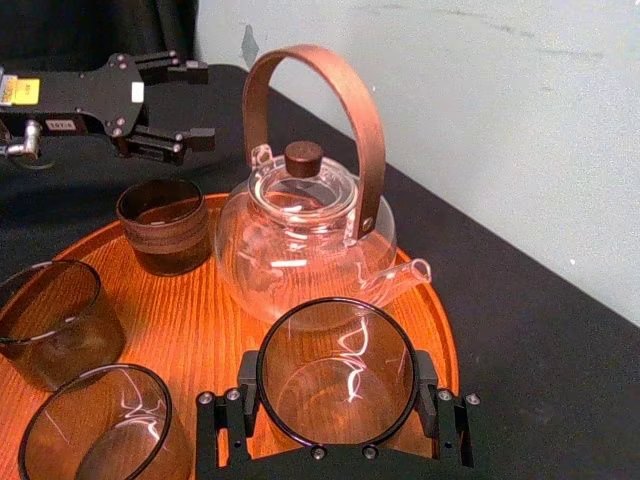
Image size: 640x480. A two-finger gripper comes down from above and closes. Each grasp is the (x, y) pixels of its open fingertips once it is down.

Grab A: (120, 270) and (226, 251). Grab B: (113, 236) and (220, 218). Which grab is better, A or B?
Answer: B

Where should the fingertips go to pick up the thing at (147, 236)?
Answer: [[112, 241], [219, 216]]

